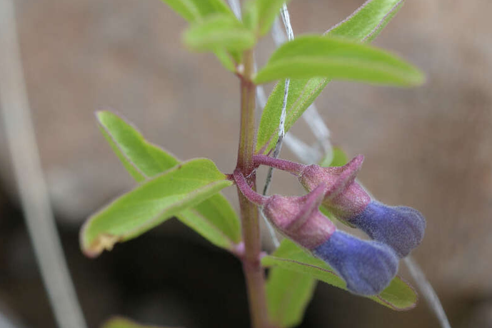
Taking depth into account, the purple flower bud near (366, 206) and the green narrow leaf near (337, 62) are 2 centimeters apart.
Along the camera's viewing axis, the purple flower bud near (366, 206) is 12 centimeters out.
